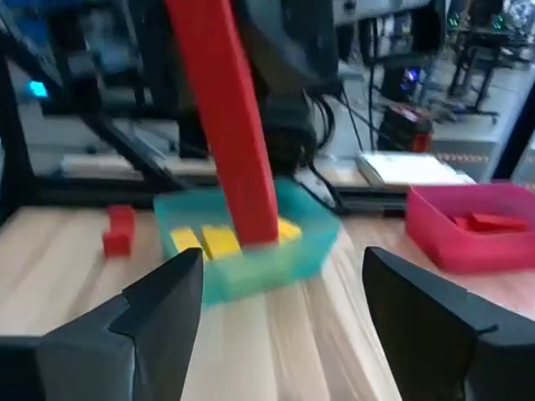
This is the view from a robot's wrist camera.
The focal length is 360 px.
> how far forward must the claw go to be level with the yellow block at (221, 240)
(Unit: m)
0.292
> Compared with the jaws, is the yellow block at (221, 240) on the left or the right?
left
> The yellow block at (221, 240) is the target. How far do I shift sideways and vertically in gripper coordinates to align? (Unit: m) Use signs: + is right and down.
(-0.040, 0.138)
